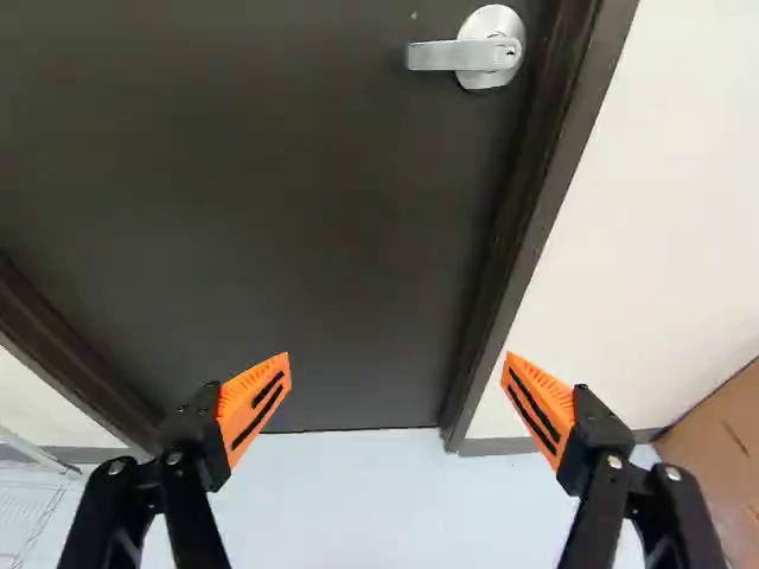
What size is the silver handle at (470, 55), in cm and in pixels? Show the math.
True span ≈ 12.1 cm
Edges: (406, 59), (520, 53)
Apparent span = √((520 − 406)² + (59 − 53)²) = 114 px
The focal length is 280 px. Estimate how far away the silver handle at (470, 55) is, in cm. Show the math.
Depth = focal length × true span ÷ apparent span = 280 × 12.1 ÷ 114 = 29.7 cm
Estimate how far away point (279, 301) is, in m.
0.579
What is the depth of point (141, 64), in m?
0.338
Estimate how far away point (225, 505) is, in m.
0.818
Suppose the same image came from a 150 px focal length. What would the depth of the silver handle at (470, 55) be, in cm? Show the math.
Depth = focal length × true span ÷ apparent span = 150 × 12.1 ÷ 114 = 15.9 cm
